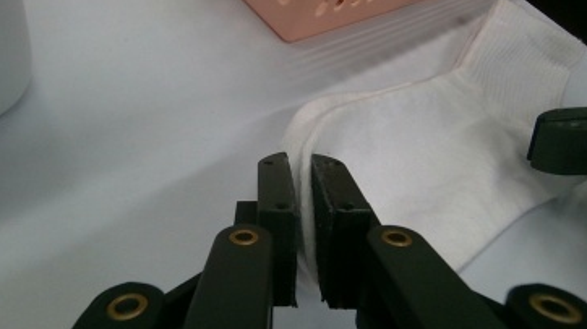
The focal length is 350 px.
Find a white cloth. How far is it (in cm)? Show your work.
Position in the image: (428, 138)
Edge pixels: (405, 84), (489, 240)
Span in the image = sqrt((489 - 405)**2 + (240 - 84)**2) = 177 px
Real span ~ 8.5 cm
Depth = focal length * real span / span in the image = 350 * 8.5 / 177 = 16.8 cm
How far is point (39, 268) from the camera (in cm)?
10.0
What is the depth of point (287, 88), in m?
0.170
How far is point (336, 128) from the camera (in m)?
0.142
